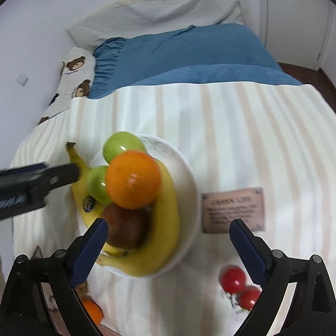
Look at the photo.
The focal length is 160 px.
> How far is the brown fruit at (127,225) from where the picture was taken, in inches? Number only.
6.4
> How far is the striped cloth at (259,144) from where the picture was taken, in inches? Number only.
7.0
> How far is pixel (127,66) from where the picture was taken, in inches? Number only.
33.7
